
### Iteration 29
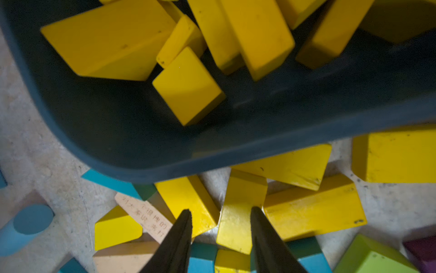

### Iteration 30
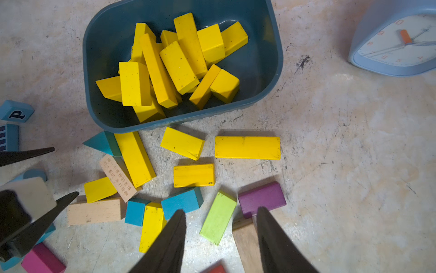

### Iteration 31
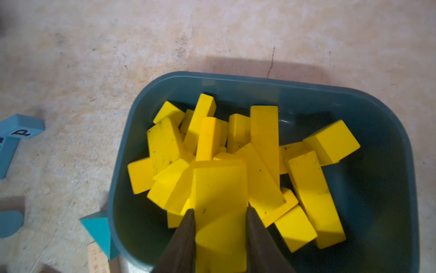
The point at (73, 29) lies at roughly 26cm from the camera.
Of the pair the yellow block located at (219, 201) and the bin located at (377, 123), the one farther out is the bin.
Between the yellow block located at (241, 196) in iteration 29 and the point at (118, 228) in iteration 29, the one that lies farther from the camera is the point at (118, 228) in iteration 29.
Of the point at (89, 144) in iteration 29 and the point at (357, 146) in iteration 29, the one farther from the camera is the point at (357, 146) in iteration 29.
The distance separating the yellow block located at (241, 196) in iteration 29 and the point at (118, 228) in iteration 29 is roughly 12cm.
